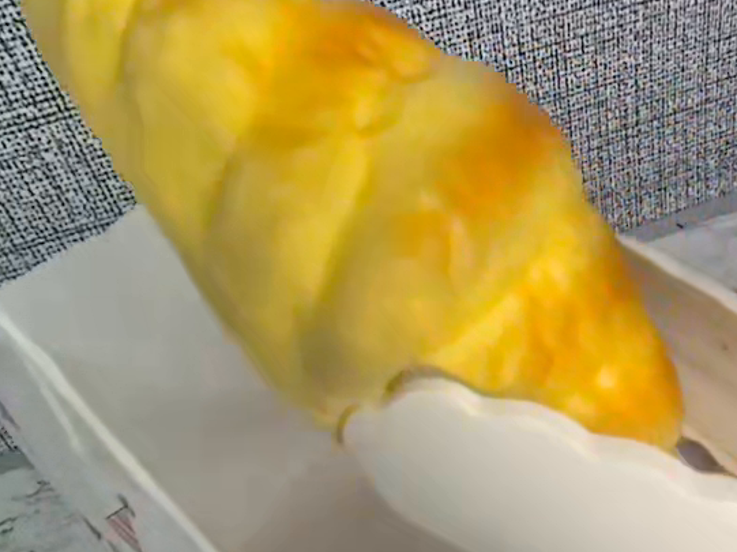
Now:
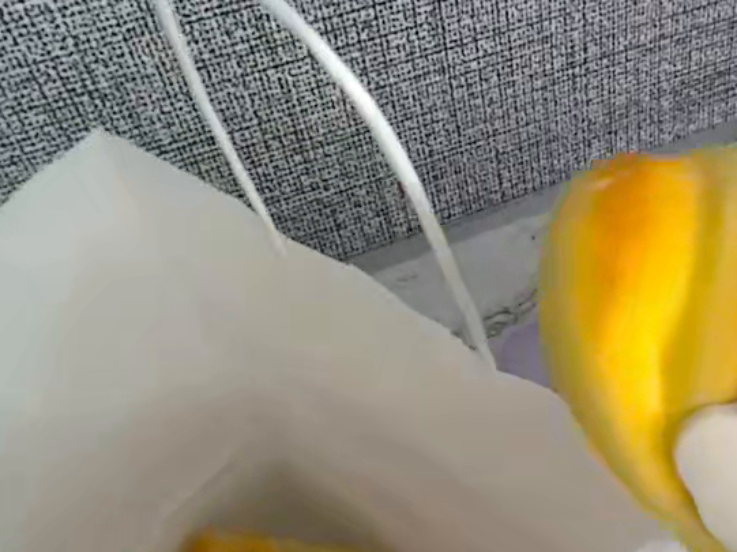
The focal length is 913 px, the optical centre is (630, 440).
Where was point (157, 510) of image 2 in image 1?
[255, 504]
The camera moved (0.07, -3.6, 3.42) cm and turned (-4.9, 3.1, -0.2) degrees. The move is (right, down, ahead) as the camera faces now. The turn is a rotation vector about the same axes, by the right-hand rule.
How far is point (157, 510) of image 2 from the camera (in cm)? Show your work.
Same point in image 1: (255, 504)
Lens distortion: small
Without the rotation = (255, 504) rotated by (4.9, -3.1, 0.2) degrees = (197, 425)
Parallax in y = 425 - 510 = -85 px
Pixels from centre = 425 - 440 = -15 px
Depth = (focal length * move down - pixels from centre * move ahead) / parallax = (913 * (-3.6) - (-15) * 3.42) / (-85) = (-3286.8 - (-51.3)) / (-85) = -3235.5 / (-85) = 38.1 cm
